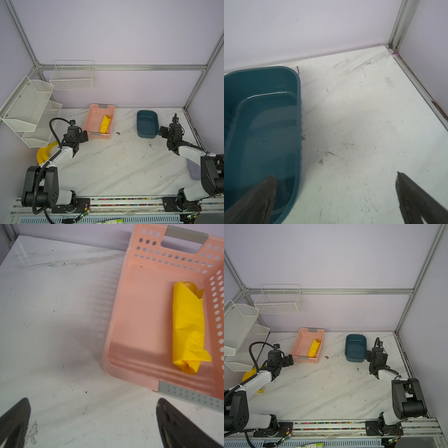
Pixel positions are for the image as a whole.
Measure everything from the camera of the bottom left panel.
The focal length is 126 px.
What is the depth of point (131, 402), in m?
0.20
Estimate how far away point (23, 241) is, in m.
0.34
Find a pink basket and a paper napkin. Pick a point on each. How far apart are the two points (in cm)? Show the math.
Pink basket: at (141, 311), depth: about 26.6 cm
Paper napkin: at (188, 328), depth: about 22.2 cm
Difference in the image plane: about 7.5 cm
Depth difference = 26.6 - 22.2 = 4.4 cm
Total distance = sqrt(difference in the image plane^2 + depth difference^2) = sqrt(7.5^2 + 4.4^2) = 8.7 cm
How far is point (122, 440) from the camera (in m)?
0.18
